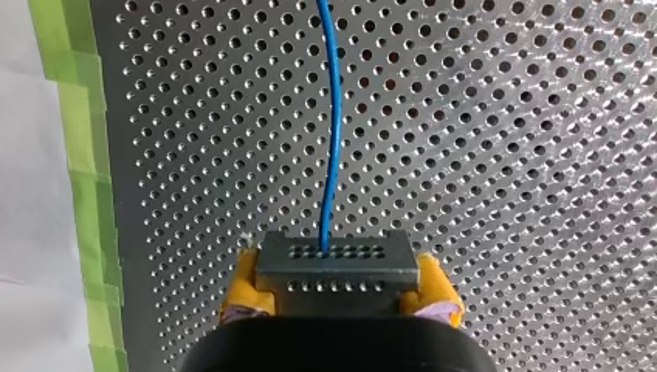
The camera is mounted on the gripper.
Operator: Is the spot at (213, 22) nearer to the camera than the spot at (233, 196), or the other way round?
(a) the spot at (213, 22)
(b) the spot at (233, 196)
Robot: a
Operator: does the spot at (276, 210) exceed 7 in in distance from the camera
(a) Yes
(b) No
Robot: a
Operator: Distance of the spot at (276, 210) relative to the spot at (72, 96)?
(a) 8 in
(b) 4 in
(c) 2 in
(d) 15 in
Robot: a
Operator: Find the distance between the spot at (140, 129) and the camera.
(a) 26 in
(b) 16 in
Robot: b
